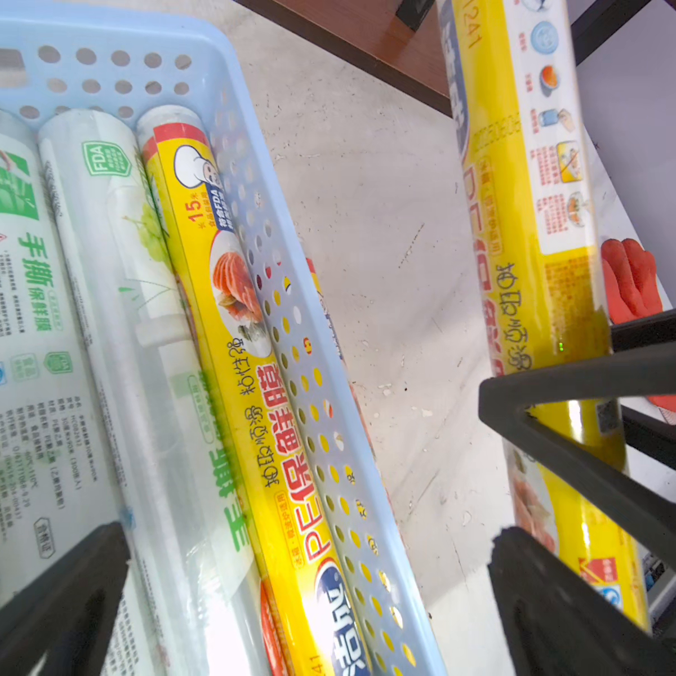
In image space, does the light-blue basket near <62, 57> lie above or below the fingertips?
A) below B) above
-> B
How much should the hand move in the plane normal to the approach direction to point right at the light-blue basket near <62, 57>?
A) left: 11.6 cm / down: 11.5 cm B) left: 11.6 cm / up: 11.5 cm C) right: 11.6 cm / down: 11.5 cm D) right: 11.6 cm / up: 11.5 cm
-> B
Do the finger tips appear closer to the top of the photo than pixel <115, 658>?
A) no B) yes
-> B
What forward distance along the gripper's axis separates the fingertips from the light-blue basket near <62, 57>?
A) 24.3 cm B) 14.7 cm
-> B
